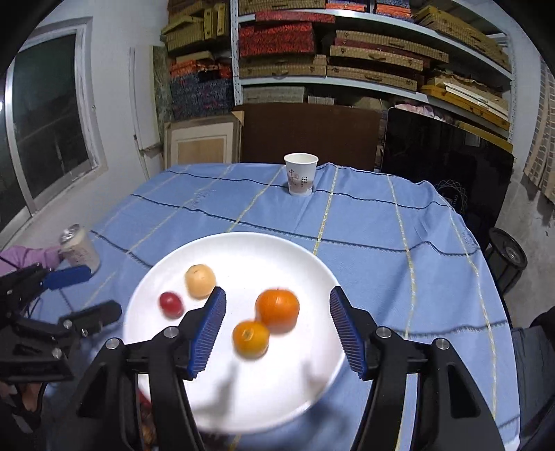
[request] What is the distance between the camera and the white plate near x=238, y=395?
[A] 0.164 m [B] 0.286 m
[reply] [A] 0.164 m
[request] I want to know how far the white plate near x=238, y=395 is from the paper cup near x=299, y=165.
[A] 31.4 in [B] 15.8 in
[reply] [B] 15.8 in
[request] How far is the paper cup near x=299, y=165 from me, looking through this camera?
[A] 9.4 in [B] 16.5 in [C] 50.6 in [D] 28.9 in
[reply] [B] 16.5 in
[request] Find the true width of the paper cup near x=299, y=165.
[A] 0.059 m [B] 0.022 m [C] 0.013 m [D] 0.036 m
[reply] [A] 0.059 m
